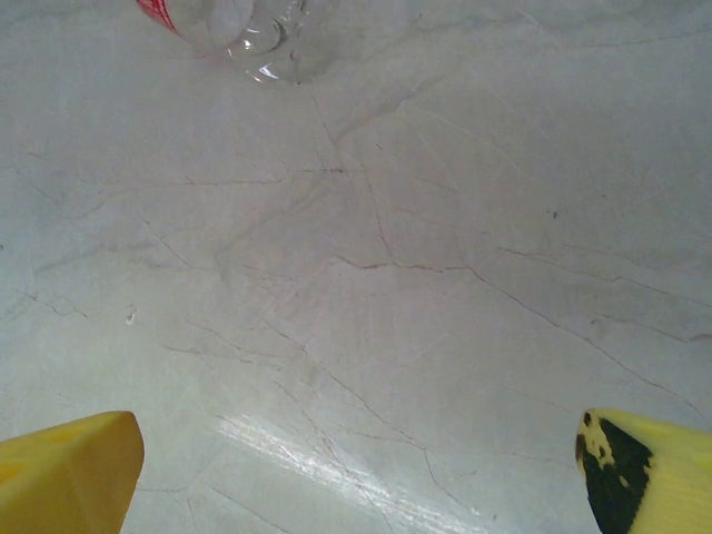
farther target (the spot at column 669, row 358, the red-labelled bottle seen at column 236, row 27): The red-labelled bottle seen at column 236, row 27.
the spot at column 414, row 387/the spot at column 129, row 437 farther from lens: The spot at column 414, row 387.
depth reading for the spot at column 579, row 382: 18.3 centimetres.
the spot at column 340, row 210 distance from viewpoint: 22.8 centimetres.
